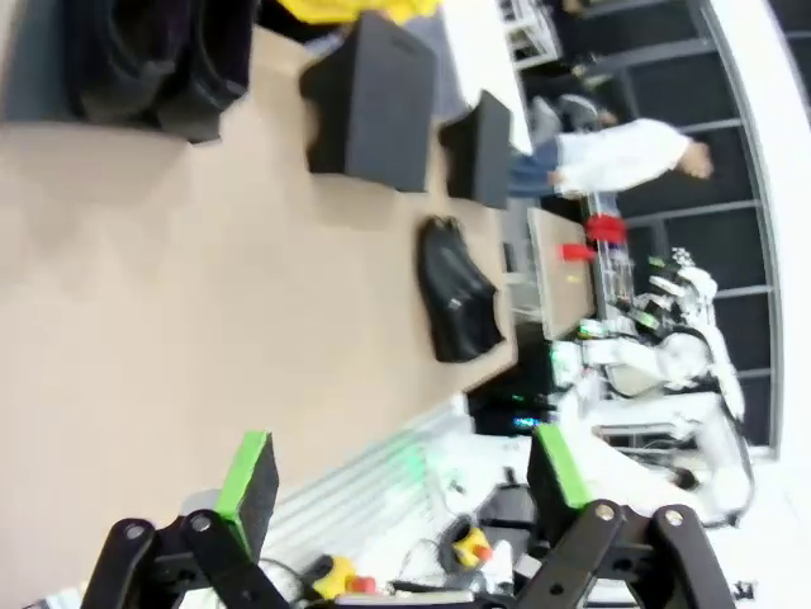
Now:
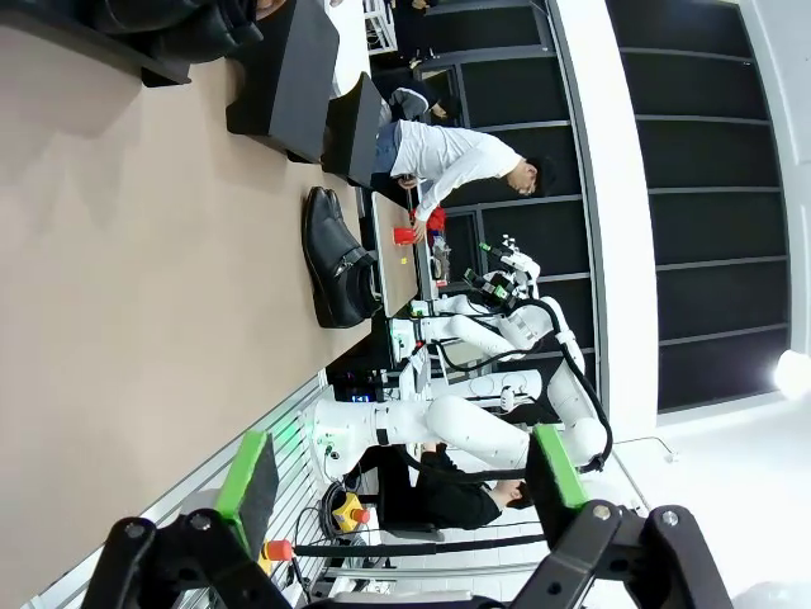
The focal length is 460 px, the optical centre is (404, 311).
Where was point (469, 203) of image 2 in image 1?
[650, 213]
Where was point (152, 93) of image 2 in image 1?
[199, 150]
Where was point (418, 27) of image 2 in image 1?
[576, 31]
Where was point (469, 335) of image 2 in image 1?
[633, 360]
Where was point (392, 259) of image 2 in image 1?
[558, 278]
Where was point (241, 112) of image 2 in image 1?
[322, 152]
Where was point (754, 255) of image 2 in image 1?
out of view
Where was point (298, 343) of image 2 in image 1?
[405, 381]
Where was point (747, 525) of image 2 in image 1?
out of view
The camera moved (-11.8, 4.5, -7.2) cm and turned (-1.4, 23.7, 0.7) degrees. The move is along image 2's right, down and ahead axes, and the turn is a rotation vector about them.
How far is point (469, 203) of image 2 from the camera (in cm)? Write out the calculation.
Match in image 1: (650, 213)
Lens distortion: too large to triangulate
Depth by eye ≈ 435.9 cm
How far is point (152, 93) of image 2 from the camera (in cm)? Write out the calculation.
Match in image 1: (199, 150)
Lens distortion: too large to triangulate
Depth by eye ≈ 38.7 cm
